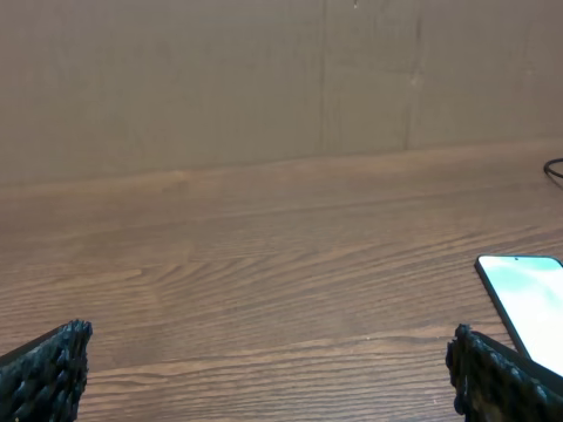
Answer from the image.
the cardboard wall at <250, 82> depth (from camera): 567 mm
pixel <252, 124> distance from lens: 595 mm
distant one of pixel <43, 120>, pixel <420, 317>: pixel <43, 120>
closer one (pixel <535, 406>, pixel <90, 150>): pixel <535, 406>
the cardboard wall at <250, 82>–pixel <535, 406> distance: 555 mm
